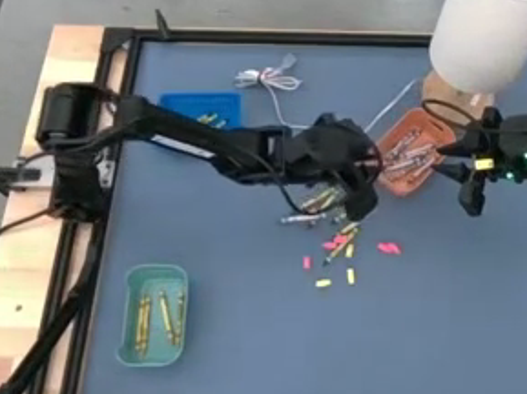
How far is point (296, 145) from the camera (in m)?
0.802
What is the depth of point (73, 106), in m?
0.707
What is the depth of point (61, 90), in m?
0.709
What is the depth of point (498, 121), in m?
0.945
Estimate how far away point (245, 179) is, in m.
0.823
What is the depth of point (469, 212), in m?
0.893
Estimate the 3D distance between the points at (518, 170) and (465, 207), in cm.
9.6
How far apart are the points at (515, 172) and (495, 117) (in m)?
0.108
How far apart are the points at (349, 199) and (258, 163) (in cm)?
16.6
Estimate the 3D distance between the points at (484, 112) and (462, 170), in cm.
11.4
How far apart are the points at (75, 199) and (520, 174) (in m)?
0.687
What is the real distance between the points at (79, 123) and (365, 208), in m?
0.417
